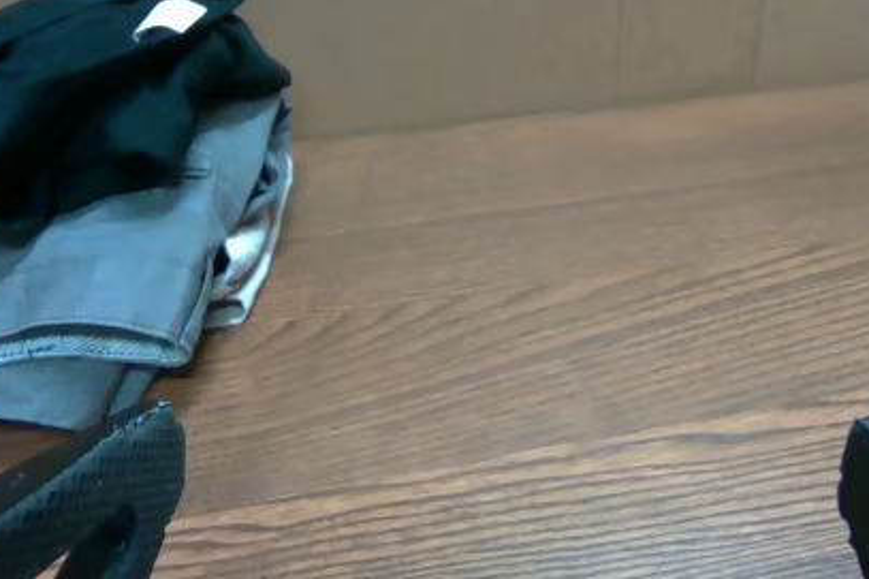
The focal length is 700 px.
> Suppose the image is mirrored across its horizontal midline. Is the white label near (176, 13) then right or left of centre?
A: left
B: right
A
> If the gripper moved left, as seen from its wrist camera, would that carry it toward the white label near (176, 13)?
A: no
B: yes
B
> To set a sponge in the opposite half of the image from the part of the black cloth near (18, 116), should the robot put it in the right or left half?
A: right
B: left
A
